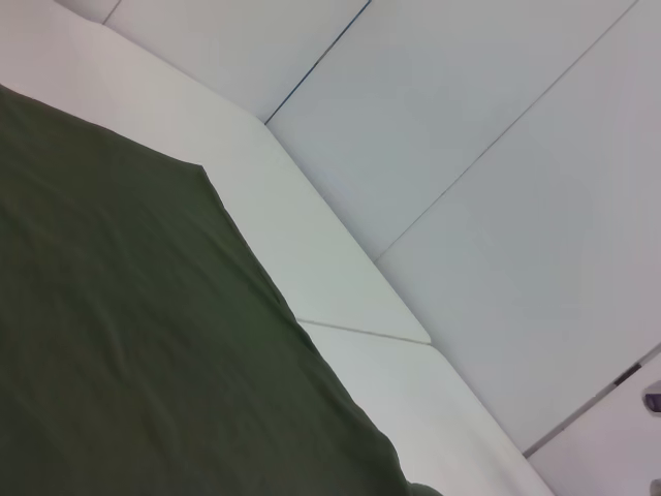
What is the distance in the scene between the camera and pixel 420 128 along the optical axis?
1.053m

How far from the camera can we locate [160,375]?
0.417m

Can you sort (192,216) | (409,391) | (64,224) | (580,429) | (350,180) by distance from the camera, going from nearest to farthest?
(64,224)
(192,216)
(409,391)
(580,429)
(350,180)

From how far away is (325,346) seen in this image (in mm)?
656

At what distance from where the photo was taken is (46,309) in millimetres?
385

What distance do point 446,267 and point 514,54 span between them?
345 millimetres

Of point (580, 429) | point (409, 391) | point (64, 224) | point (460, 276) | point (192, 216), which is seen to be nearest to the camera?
point (64, 224)

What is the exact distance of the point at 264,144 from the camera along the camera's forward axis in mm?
1104

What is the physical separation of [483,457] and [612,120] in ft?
1.627

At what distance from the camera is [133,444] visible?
1.165ft

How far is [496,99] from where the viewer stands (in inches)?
38.76

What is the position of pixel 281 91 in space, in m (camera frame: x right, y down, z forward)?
(-0.081, -0.309, 1.209)

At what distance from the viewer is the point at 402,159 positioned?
106.3 cm

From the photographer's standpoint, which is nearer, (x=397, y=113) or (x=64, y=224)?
(x=64, y=224)

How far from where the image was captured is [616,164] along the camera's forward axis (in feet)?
2.867

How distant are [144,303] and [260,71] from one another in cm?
77.5

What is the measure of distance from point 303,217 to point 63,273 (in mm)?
543

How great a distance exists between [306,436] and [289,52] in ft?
2.735

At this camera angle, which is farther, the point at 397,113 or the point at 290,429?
the point at 397,113

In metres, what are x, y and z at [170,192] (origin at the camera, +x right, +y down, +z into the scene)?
(-0.155, -0.061, 0.641)

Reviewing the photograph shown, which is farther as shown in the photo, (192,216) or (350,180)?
(350,180)

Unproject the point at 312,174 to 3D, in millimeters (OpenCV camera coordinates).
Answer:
(-21, -145, 1164)

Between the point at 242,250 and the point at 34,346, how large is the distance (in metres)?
0.321
